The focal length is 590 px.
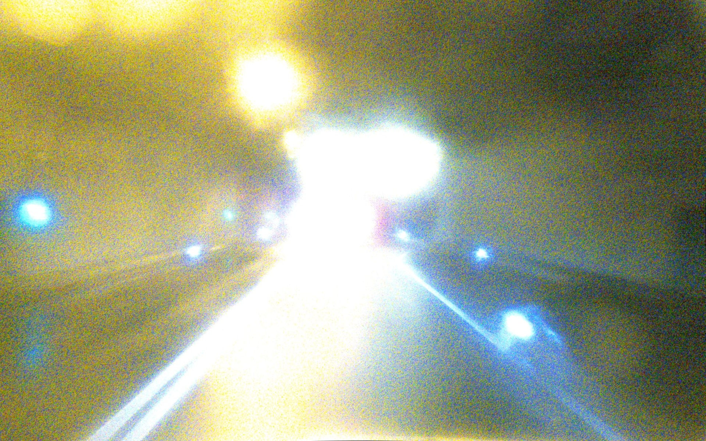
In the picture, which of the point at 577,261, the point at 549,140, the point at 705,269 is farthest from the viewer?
the point at 549,140

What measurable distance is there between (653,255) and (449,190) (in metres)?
24.4

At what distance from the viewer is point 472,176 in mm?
37640

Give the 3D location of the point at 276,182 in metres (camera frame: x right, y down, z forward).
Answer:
(-5.23, -2.10, 37.65)

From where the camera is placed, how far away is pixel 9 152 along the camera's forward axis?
12.2 meters

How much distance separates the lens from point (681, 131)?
12.4 meters

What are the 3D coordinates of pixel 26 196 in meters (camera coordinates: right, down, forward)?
(-7.32, -0.44, 13.07)

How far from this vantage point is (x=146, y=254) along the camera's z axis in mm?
20061

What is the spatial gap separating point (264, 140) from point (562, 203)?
22.4 meters

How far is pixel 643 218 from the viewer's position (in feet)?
45.8

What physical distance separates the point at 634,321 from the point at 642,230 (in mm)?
6888

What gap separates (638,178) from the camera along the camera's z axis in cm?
1418

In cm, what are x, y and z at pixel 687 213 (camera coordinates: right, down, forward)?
(740, -8, 1337)

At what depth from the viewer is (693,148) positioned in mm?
12030

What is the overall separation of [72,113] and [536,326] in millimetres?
12092

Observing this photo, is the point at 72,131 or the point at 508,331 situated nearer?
the point at 508,331

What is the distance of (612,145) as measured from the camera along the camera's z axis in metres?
15.4

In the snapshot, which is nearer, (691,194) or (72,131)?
(691,194)

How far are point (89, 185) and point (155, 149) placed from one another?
17.4 ft

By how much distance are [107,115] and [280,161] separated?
21510 mm

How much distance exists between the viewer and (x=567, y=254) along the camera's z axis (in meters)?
18.4

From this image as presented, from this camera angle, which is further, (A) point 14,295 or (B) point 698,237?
(A) point 14,295

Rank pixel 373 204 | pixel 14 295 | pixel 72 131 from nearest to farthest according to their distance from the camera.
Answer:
pixel 14 295 < pixel 72 131 < pixel 373 204
